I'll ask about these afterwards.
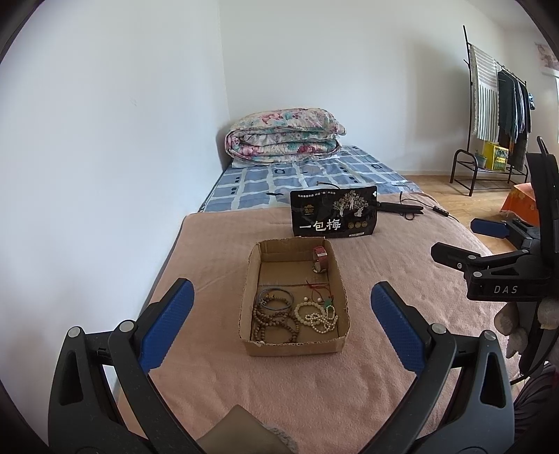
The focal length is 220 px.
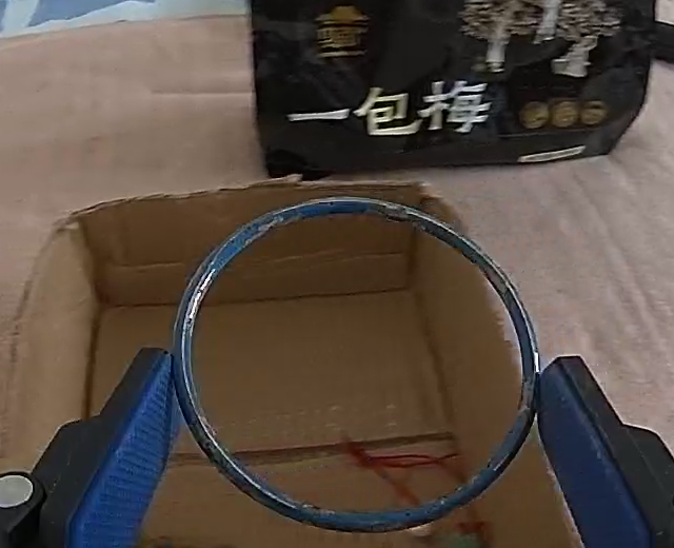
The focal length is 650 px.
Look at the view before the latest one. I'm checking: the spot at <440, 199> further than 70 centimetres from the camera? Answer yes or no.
yes

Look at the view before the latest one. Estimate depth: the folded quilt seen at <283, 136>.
approximately 123.4 centimetres

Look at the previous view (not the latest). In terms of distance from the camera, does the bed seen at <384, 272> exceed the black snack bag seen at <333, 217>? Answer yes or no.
no

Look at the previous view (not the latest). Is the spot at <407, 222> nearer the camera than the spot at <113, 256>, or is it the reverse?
the spot at <113, 256>

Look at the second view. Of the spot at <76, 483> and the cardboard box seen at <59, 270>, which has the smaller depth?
the spot at <76, 483>

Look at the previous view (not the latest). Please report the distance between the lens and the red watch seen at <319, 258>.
approximately 43.8 centimetres

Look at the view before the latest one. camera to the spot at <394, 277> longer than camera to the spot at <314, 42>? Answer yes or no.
no

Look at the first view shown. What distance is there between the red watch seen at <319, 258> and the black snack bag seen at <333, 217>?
approximately 16.4 centimetres

